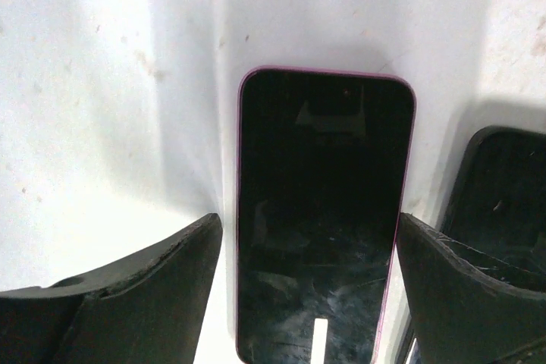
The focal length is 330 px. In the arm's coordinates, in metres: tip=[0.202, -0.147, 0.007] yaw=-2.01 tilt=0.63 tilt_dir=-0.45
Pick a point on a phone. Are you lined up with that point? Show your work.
Phone: at (327, 120)
Going straight down, the gripper lands at: (307, 221)
Error right in the picture ≈ 0.009 m
Error up in the picture ≈ 0.045 m
Picture right, in the arm's axes = (cos(yaw), sin(yaw)) = (cos(-2.01), sin(-2.01)) = (-0.425, -0.905)
Picture up, in the arm's axes = (-sin(yaw), cos(yaw)) = (0.905, -0.425)
Move = error right × picture right + error up × picture up = 0.009 × (-0.425, -0.905) + 0.045 × (0.905, -0.425) = (0.037, -0.027) m
New position = tip + move = (0.202, -0.147) + (0.037, -0.027) = (0.239, -0.174) m
Length of the move = √(0.037² + (-0.027)²) = 0.046 m
Lined up (within 0.02 m)? 0.046 ≥ 0.02, so no
